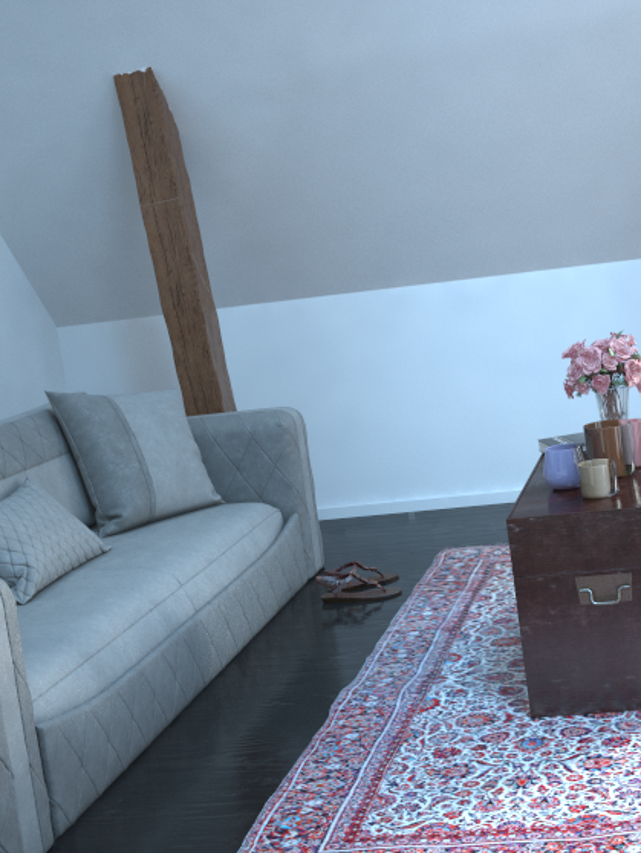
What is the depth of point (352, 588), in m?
4.440
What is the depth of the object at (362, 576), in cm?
464.5
